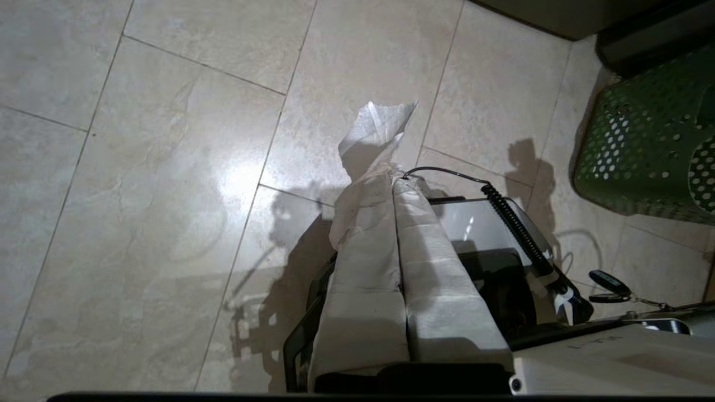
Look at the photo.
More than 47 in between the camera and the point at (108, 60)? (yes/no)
No.
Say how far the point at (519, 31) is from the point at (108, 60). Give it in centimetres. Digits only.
99.4
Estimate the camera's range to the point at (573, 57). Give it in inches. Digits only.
40.3
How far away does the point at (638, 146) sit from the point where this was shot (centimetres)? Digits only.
83.9
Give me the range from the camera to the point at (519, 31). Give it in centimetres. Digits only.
97.9
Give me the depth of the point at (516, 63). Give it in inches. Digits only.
38.6
